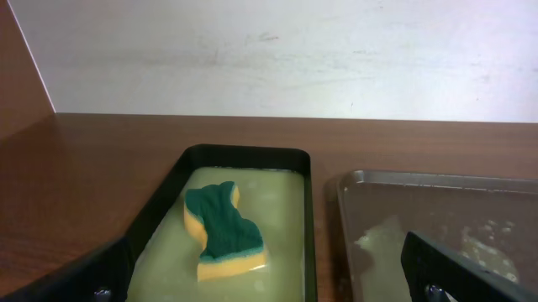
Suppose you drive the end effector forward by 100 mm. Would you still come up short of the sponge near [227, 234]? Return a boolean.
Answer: true
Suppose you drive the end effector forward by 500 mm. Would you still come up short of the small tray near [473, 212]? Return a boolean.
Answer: false
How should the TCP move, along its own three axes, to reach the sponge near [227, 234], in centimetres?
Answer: 4.2 to the left; 12.4 down; 14.0 forward
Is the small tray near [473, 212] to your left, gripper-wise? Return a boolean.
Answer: false
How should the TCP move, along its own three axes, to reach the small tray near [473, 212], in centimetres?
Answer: 26.3 to the right; 15.1 down; 20.8 forward
